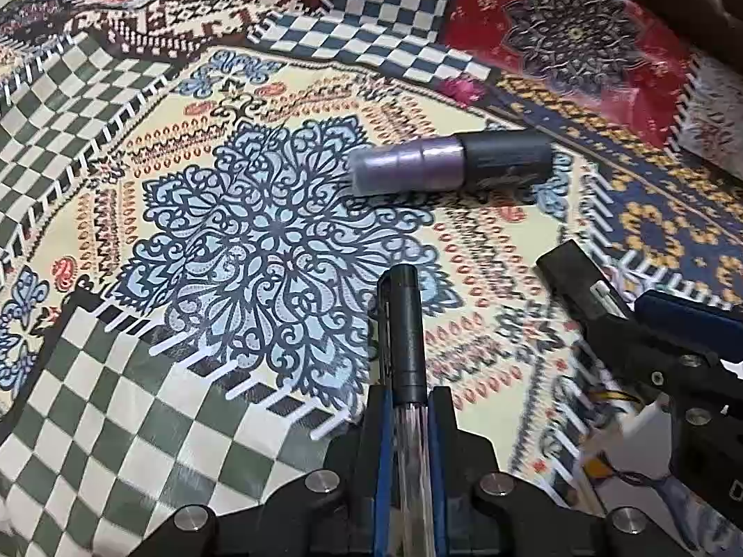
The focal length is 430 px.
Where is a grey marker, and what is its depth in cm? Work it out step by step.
Location: (479, 160)
Edge pixels: (449, 136), (452, 190)
Size in pixels = √((452 - 449)² + (190 - 136)²) = 54 px
True size ≈ 2.1 cm
Depth = focal length · true size / size in pixels = 430 · 2.1 / 54 = 16.7 cm
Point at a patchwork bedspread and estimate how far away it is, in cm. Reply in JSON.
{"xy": [124, 261], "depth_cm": 13.7}
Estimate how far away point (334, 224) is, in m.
0.160
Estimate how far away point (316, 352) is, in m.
0.136
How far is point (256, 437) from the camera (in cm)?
11.9
